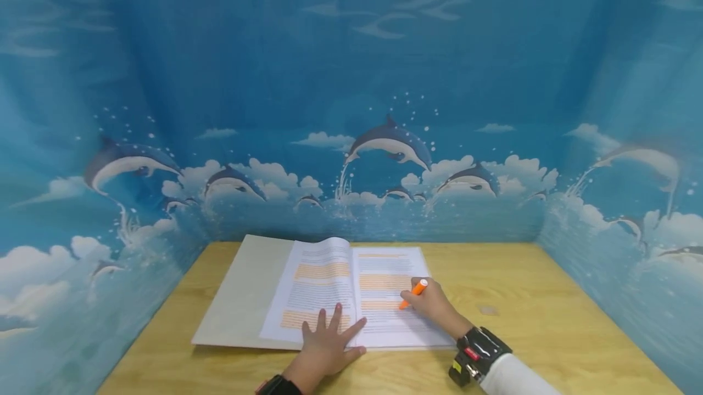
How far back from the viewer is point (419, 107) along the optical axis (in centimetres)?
51.5

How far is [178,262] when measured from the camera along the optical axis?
65.5cm

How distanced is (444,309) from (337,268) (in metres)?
0.281

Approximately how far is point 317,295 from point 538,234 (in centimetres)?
66.9

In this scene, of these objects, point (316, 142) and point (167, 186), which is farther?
point (167, 186)

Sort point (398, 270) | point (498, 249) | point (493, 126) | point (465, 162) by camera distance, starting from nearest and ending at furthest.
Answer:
point (493, 126) < point (465, 162) < point (398, 270) < point (498, 249)

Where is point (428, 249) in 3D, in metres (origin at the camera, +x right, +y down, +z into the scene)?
(0.221, 0.168, 0.763)

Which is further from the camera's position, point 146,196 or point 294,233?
point 294,233

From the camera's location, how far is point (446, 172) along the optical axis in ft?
2.015

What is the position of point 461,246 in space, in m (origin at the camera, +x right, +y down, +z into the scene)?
(0.322, 0.162, 0.775)

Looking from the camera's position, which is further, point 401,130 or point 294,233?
point 294,233

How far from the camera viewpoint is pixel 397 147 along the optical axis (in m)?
0.573

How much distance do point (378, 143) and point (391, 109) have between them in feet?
0.271

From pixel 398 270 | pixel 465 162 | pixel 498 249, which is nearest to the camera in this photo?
pixel 465 162

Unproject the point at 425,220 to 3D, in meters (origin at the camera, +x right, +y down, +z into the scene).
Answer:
(0.203, 0.071, 0.723)

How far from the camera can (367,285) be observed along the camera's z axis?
0.641 meters

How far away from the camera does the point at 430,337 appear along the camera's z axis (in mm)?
528

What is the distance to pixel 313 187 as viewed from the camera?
2.101 feet

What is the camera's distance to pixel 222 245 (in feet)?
2.530

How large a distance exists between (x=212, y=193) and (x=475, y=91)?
0.648 metres

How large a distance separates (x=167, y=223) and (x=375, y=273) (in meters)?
0.508

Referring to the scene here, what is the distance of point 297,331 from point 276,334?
40 mm

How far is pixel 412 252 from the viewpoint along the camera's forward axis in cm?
75.0
